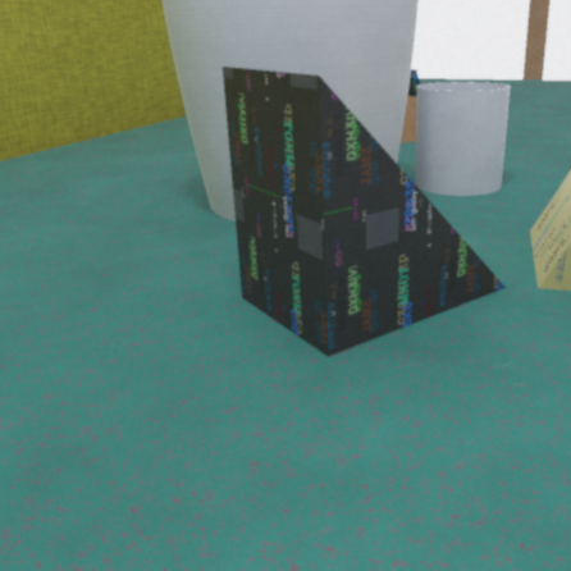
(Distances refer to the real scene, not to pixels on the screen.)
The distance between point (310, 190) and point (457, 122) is 26.6 centimetres.
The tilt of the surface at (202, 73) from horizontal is 84°.
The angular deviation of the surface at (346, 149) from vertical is 0°.
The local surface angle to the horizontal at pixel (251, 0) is 87°.
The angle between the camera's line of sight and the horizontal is 23°.
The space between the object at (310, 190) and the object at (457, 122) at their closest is 13.3 centimetres.
